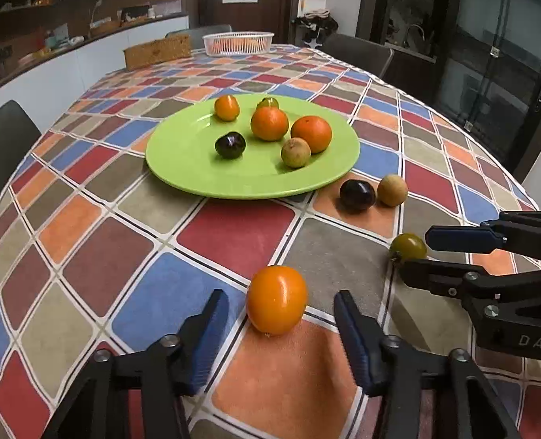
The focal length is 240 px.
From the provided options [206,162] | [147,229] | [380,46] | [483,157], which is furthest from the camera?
[380,46]

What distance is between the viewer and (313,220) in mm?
181

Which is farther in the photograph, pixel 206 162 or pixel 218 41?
pixel 218 41

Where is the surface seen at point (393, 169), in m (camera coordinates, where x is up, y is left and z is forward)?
(0.055, -0.132, 0.236)

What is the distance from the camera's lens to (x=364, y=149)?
0.261 meters

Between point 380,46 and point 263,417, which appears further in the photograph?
point 380,46

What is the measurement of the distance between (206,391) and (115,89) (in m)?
0.706

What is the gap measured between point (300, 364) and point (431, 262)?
9.2 cm

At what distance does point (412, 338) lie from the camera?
11.8 centimetres

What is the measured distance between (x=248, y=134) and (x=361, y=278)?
0.192m

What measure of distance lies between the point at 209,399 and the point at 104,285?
0.340ft

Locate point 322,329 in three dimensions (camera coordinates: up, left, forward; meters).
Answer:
(-0.062, -0.029, 0.125)

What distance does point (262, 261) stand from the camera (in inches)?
6.11

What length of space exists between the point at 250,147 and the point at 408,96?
495mm

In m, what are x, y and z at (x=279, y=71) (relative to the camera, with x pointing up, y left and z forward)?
(0.361, -0.019, 0.512)

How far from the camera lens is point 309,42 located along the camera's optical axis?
5.681ft

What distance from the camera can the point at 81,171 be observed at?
22.8cm

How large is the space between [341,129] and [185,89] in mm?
330

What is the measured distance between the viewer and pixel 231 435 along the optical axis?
0.083 metres

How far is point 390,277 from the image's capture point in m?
0.148

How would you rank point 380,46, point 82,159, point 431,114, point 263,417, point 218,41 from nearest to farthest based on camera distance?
point 263,417
point 82,159
point 431,114
point 380,46
point 218,41

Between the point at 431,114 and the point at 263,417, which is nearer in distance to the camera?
the point at 263,417

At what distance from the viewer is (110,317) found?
4.77 inches
